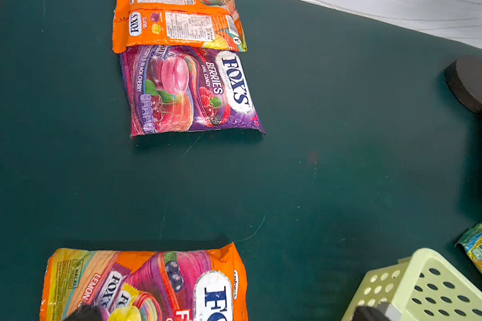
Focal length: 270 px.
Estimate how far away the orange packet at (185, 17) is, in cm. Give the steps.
Real size: about 16.5 cm
Edges: (113, 17), (239, 17)
Apparent size = 239 - 113 = 126 px
Distance = focal length * real size / apparent size = 270 * 16.5 / 126 = 35.4 cm
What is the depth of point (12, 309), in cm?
21.4
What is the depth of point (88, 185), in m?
0.263
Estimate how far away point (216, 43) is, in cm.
33.3
